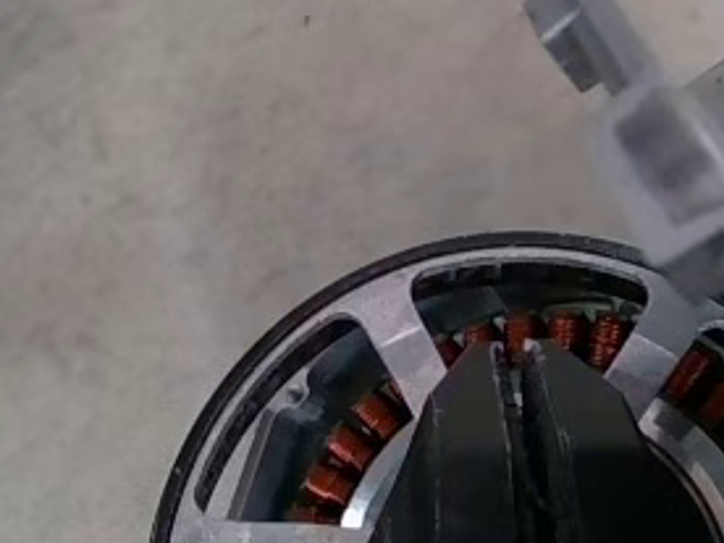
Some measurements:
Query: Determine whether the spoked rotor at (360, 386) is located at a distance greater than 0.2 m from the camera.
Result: Nope.
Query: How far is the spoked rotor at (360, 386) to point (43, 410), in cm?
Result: 10.1 cm.
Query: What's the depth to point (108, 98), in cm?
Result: 22.2 cm.
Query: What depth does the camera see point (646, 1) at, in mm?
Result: 182 mm.
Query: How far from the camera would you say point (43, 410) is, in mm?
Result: 196 mm.
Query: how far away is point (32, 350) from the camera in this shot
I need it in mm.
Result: 202 mm.
